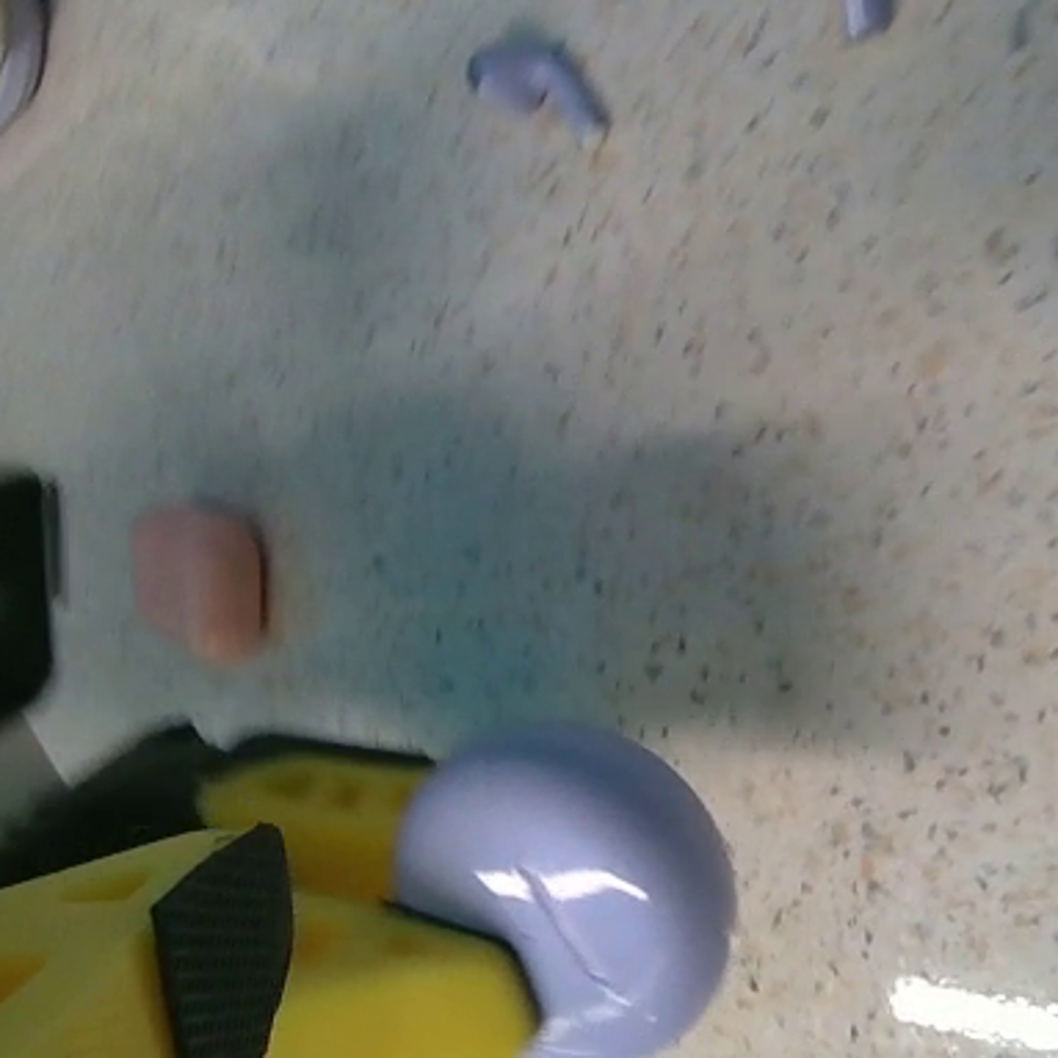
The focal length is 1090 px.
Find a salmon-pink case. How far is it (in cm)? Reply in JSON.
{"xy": [200, 578], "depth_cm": 30.9}
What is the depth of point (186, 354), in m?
0.346
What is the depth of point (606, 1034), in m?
0.142
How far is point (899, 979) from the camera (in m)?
0.179
